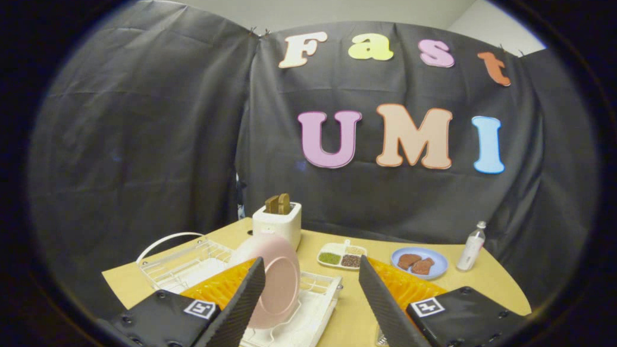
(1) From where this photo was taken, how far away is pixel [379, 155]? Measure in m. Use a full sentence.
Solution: The distance from the camera to pixel [379, 155] is 0.800 metres.
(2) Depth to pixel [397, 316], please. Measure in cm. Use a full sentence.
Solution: The camera sees pixel [397, 316] at a depth of 5.6 centimetres.
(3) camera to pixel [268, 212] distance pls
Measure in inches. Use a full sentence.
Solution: Looking through the camera, pixel [268, 212] is about 23.6 inches away.
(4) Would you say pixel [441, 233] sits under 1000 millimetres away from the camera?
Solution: Yes.
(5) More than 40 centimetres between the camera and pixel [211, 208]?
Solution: Yes.
